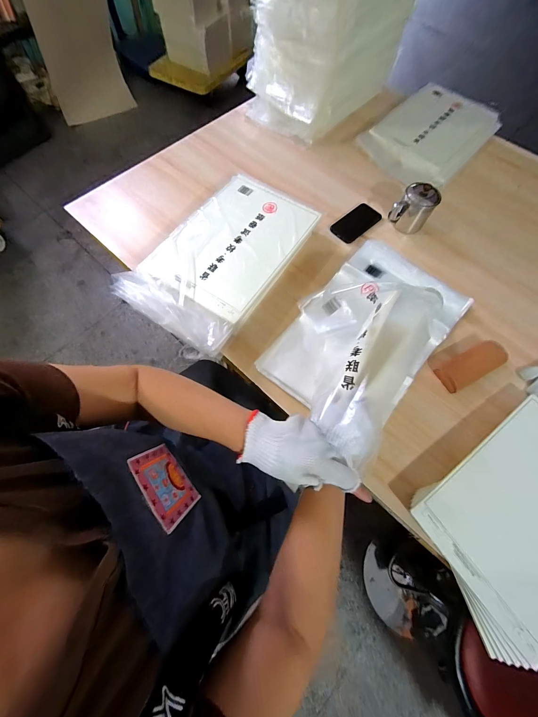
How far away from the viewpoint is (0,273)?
165.6 centimetres

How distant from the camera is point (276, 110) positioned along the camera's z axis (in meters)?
0.892

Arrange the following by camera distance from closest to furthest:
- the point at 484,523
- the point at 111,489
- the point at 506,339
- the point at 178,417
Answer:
1. the point at 111,489
2. the point at 178,417
3. the point at 484,523
4. the point at 506,339

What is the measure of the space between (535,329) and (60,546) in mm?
937

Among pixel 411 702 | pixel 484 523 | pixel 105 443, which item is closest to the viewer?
pixel 105 443

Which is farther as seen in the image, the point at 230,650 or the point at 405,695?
the point at 405,695

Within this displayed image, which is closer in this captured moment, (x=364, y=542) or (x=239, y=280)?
(x=239, y=280)

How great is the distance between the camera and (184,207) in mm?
768

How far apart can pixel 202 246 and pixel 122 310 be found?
1246mm

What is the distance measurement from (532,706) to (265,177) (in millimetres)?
1484

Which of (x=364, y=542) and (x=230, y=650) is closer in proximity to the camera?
(x=230, y=650)

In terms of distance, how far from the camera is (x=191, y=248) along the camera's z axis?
2.075 feet

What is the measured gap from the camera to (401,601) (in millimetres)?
1056

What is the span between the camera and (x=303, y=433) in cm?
31.2

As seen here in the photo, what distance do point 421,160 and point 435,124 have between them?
6.52 inches

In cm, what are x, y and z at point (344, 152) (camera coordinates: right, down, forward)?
(23.4, -64.2, 83.7)

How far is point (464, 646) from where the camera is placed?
69.7 centimetres

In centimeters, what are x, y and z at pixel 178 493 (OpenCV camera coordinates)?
(-10.1, 15.2, 30.1)

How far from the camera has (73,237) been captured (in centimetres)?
183.0

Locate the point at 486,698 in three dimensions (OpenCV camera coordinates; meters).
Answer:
(0.503, 0.784, 0.621)

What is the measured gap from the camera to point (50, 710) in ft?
0.431

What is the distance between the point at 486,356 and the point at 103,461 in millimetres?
720

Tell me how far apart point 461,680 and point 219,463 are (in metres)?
0.812
